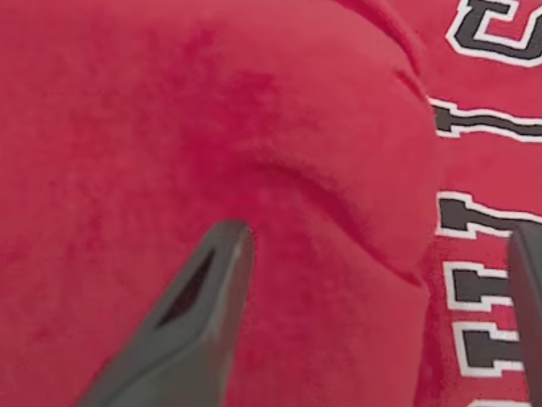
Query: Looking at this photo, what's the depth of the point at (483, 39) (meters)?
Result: I'd say 0.24 m.
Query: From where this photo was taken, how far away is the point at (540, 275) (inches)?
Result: That's 3 in.
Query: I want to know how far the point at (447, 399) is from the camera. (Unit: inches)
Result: Close to 7 in.
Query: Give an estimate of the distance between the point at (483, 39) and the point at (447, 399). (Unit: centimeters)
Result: They're about 14 cm apart.
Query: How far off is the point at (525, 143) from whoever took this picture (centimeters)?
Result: I'd say 22 cm.
